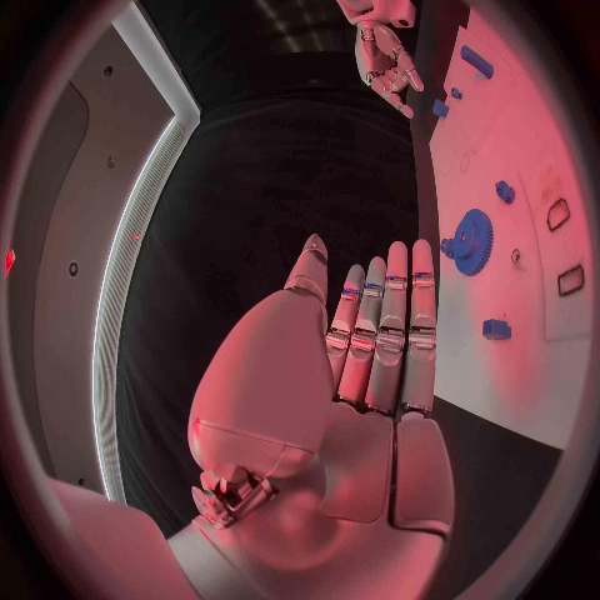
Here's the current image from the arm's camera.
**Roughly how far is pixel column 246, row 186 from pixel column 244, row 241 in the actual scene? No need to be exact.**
Close to 0.24 m.

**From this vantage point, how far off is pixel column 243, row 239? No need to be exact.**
I'd estimate 0.64 m.

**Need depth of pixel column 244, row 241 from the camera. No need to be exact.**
Close to 0.64 m.

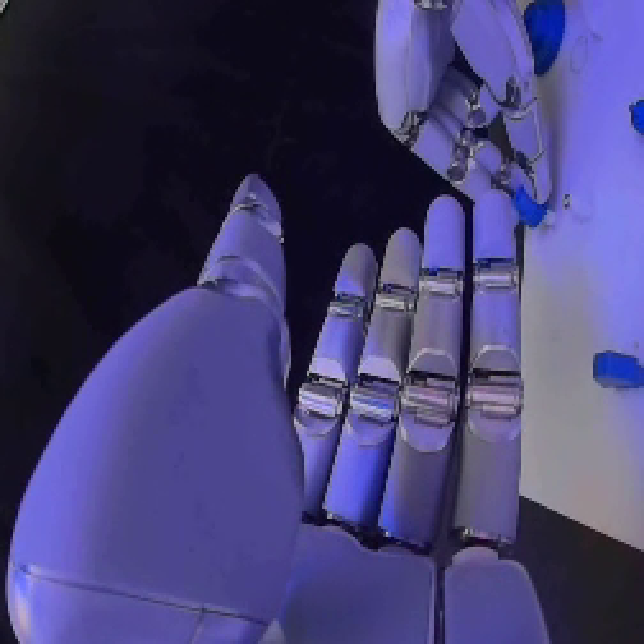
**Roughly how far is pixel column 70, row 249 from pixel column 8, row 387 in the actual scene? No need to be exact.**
Close to 0.27 m.

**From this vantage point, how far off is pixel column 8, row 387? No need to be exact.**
I'd estimate 0.51 m.

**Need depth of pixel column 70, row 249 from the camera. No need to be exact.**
Close to 0.56 m.

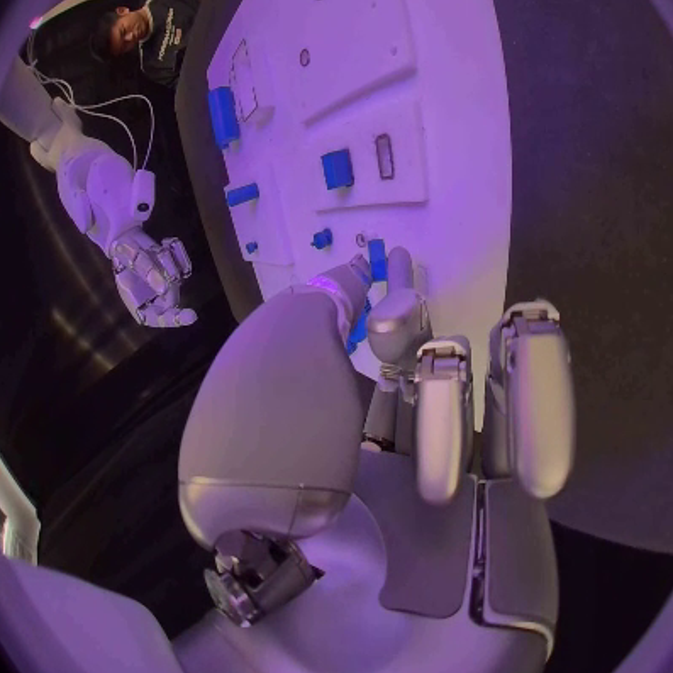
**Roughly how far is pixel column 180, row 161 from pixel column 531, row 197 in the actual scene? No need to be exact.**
Close to 1.17 m.

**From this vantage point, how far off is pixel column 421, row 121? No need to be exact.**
I'd estimate 0.11 m.

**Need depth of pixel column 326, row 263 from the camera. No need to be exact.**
Close to 0.24 m.

